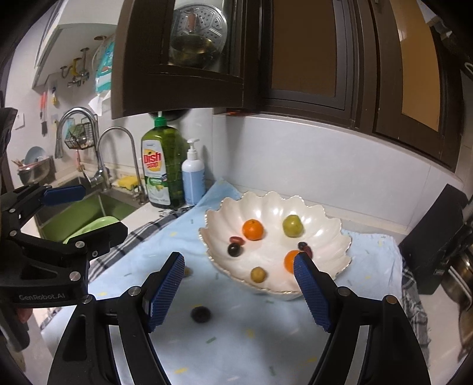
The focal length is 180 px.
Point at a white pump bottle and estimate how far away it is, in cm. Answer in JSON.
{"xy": [193, 175], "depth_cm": 45.0}
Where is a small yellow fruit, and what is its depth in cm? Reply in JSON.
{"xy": [258, 274], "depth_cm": 28.1}
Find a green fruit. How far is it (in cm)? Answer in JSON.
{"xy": [292, 225], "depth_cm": 37.5}
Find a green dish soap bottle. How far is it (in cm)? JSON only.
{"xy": [161, 165], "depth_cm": 42.2}
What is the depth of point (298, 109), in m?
0.47
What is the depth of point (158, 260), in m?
0.32
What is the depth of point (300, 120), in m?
0.40
